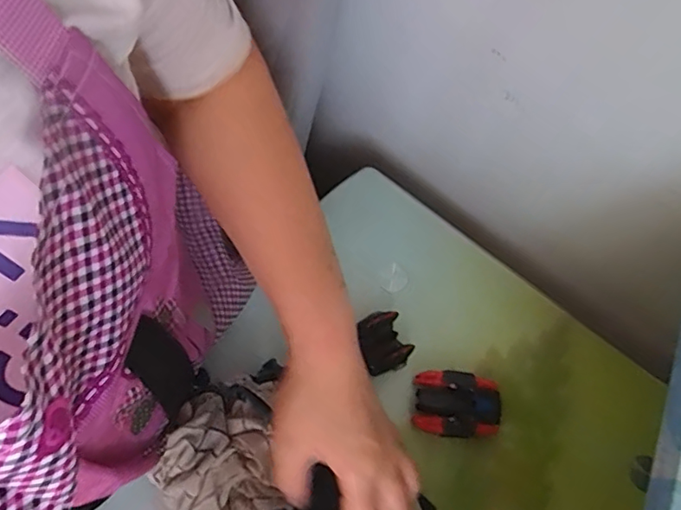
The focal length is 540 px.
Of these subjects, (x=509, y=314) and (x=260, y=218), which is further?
(x=509, y=314)

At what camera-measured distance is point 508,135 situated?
0.495 meters

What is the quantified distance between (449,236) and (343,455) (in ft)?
0.985

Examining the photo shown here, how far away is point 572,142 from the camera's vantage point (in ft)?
1.507

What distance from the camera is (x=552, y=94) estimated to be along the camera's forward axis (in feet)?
1.406

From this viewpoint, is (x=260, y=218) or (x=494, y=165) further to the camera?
(x=494, y=165)

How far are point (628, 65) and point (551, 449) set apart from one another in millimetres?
344

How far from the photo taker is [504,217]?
0.580m

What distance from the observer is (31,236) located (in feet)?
0.611

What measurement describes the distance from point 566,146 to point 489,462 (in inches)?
11.53

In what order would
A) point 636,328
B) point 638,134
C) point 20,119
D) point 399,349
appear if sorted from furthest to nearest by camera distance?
point 636,328
point 399,349
point 638,134
point 20,119

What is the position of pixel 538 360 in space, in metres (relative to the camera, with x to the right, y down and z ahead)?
(0.193, 0.103, 0.528)

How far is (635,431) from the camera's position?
20.18 inches

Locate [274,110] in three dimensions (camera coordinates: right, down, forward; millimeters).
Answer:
(-44, -96, 358)

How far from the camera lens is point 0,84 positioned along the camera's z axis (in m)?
0.173

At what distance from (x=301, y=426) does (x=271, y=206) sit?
137 millimetres

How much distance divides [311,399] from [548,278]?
0.368 meters

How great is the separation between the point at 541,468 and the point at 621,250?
0.728 ft

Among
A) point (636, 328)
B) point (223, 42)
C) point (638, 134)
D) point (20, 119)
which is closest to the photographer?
point (20, 119)

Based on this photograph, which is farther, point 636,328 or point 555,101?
point 636,328

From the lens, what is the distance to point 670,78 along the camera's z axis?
345 millimetres

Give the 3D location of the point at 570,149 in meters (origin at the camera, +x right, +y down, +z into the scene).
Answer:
(0.199, -0.091, 0.469)

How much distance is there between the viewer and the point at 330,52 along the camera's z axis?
0.548 metres
